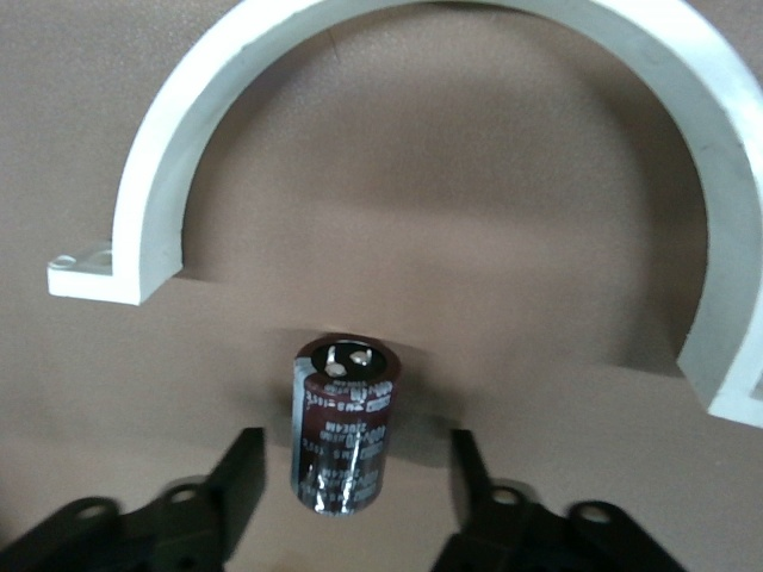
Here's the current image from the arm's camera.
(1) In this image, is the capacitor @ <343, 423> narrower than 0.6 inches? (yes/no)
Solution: no
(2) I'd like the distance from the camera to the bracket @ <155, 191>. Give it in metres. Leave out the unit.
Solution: 0.110
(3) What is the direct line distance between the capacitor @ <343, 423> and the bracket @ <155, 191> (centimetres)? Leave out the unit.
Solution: 7.5
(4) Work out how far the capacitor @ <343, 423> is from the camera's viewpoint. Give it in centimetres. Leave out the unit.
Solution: 12.2
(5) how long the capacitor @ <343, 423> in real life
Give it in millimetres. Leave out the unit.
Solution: 53
